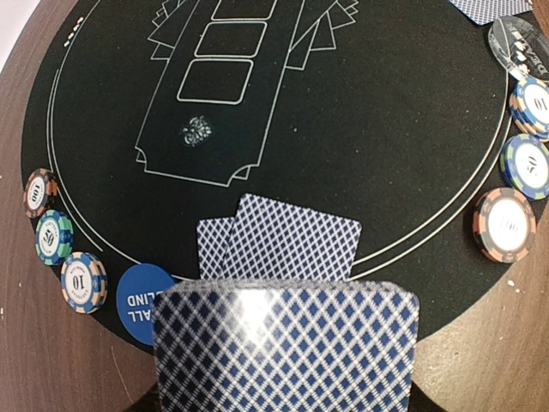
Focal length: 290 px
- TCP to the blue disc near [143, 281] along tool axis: 58mm
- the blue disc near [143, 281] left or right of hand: left
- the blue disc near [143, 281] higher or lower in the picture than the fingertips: higher
